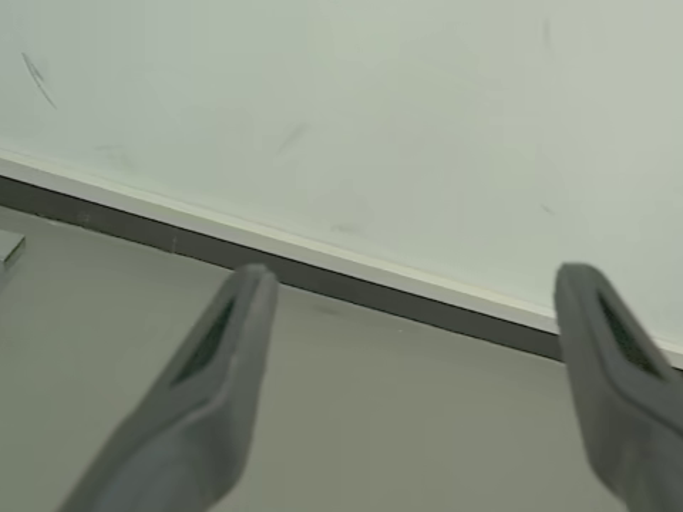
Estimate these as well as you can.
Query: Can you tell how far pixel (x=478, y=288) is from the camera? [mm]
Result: 804
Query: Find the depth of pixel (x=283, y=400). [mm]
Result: 707
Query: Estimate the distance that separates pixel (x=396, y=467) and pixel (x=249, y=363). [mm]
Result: 617
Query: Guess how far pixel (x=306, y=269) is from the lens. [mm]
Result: 815
